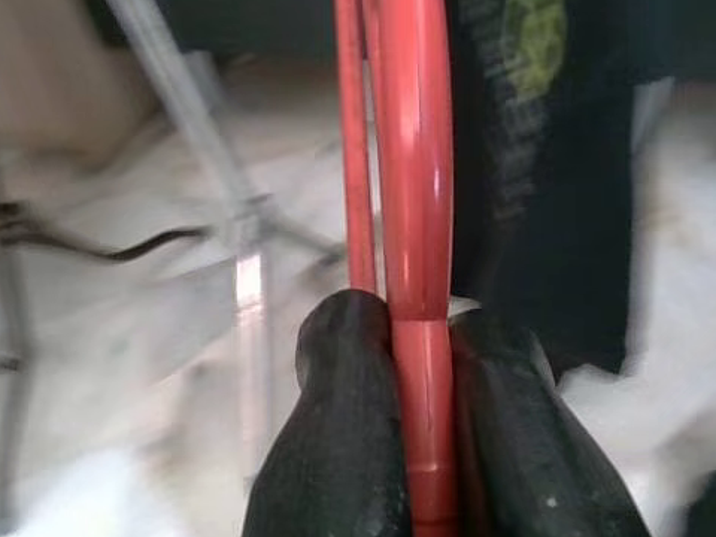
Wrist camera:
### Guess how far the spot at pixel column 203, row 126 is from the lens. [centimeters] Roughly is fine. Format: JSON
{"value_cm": 66}

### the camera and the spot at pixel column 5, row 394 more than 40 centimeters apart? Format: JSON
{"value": true}

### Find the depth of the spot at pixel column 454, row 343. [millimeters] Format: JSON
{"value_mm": 82}

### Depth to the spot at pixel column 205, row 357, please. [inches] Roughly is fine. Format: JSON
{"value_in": 39}

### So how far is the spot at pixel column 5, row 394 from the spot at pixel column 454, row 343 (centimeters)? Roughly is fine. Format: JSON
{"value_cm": 109}

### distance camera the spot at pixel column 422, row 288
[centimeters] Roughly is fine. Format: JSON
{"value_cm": 8}

